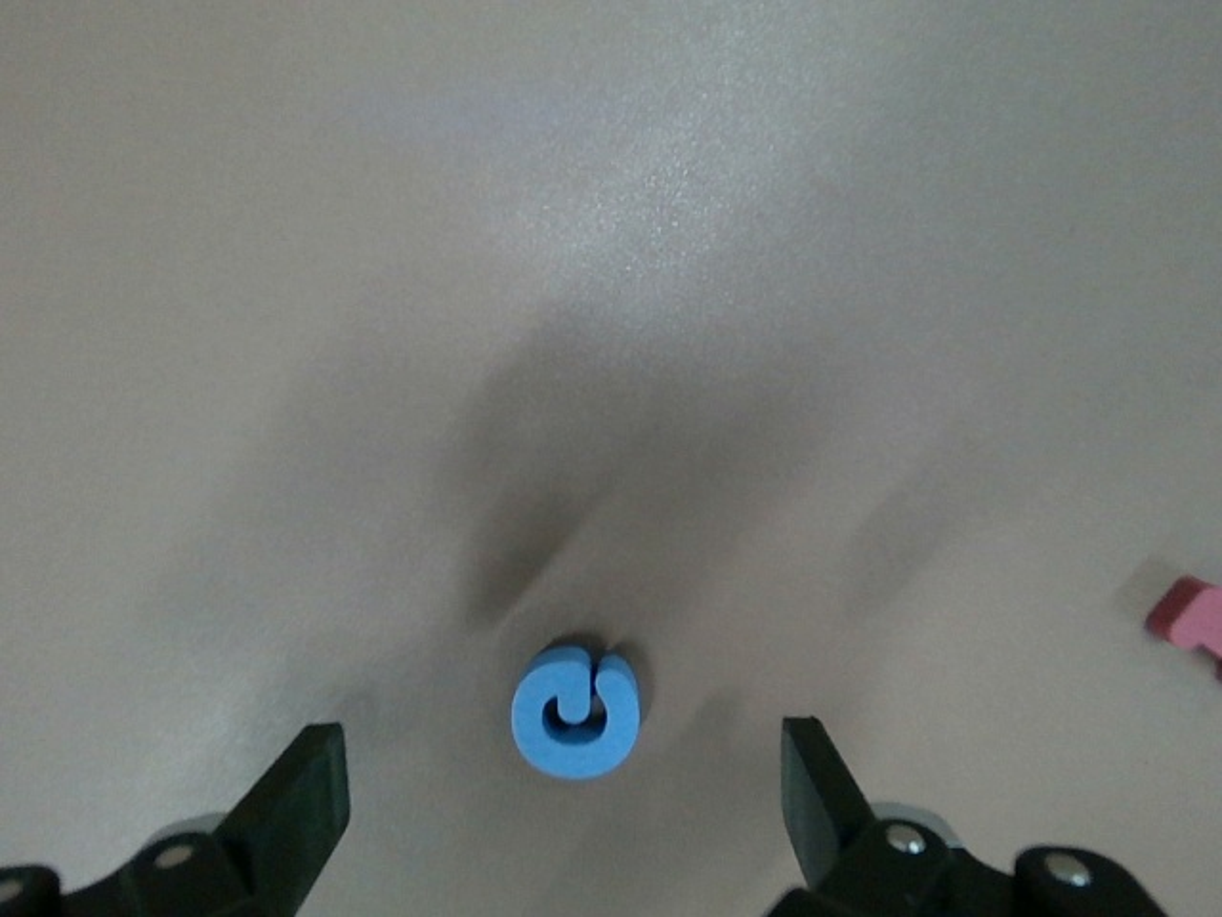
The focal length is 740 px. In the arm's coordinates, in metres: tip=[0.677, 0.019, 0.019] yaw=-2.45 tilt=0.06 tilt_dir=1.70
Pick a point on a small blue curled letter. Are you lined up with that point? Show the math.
Small blue curled letter: at (573, 711)
Spot straight below the gripper: (572, 694)
Offset right in the image ≈ 0.000 m
Offset up in the image ≈ -0.004 m
Image right, in the arm's axes = (cos(yaw), sin(yaw)) = (cos(-2.45), sin(-2.45)) = (-0.770, -0.638)
Image up, in the arm's axes = (-sin(yaw), cos(yaw)) = (0.638, -0.770)
Move = offset right × image right + offset up × image up = 0.000 × (-0.770, -0.638) + (-0.004) × (0.638, -0.770) = (-0.003, 0.003) m
New position = tip + move = (0.677, 0.019) + (-0.003, 0.003) = (0.674, 0.022) m
Length of the move = √((-0.003)² + 0.003²) = 0.004 m
Lined up (within 0.02 m)? 0.004 < 0.02, so yes
